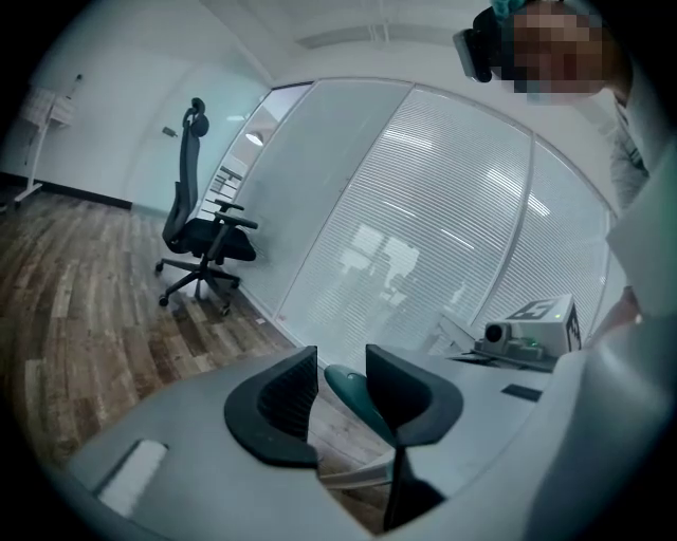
distance from camera to the point at (x=298, y=306) (cm) ... 108
the black office chair at (x=201, y=228) depth (cm) ... 82
depth of the point at (x=404, y=285) (cm) ... 86
